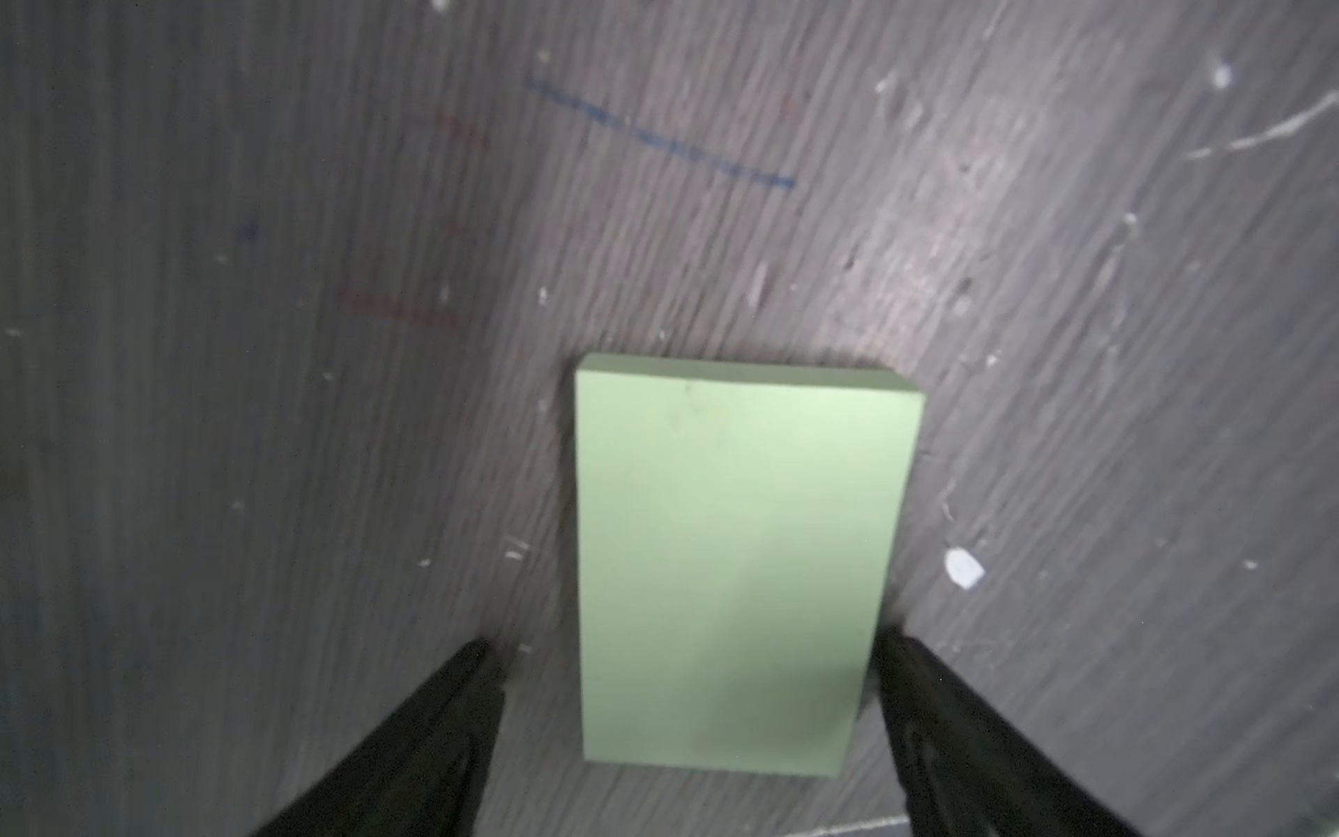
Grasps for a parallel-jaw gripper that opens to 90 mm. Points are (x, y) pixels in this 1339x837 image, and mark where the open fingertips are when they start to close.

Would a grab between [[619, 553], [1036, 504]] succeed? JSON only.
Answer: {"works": false, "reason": "finger_hits_object"}

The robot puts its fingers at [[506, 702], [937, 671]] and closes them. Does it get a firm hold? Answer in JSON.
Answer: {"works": true}

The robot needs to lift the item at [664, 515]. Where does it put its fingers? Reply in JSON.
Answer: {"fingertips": [[523, 574], [925, 587]]}

